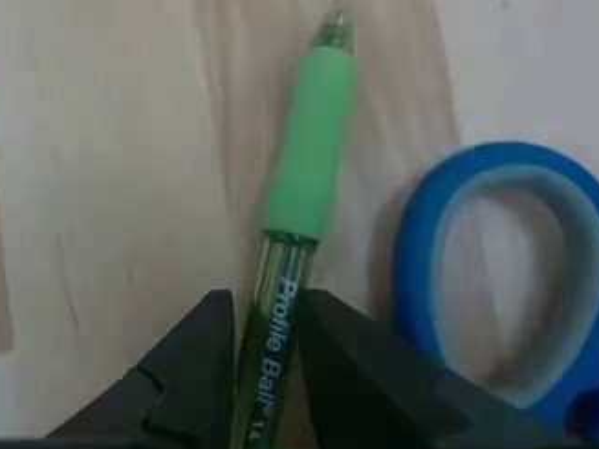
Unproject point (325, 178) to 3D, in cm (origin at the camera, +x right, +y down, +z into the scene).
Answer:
(0.4, -0.8, 10.0)

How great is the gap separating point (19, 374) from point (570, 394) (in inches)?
3.63

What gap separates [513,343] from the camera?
10.9 centimetres

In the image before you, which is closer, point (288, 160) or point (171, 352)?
point (171, 352)

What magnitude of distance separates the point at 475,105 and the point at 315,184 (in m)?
0.036

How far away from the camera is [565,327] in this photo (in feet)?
0.342

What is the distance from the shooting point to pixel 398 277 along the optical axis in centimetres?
10.2

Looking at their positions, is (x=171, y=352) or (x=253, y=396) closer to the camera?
(x=171, y=352)

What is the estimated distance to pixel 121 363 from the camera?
103 millimetres

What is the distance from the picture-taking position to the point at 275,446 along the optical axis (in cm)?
10.2

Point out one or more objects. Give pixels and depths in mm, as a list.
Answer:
- translucent green plastic pen (288, 229): 100 mm

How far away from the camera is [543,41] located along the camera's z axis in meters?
0.116

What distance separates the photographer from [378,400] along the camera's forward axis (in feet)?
0.241

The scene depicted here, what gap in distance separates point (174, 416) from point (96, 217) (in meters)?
0.053

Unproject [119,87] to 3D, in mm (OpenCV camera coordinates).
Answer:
(-33, -25, 106)

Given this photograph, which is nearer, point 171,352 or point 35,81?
point 171,352

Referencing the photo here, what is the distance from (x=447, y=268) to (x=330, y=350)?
0.031 meters

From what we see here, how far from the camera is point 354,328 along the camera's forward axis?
0.299 feet
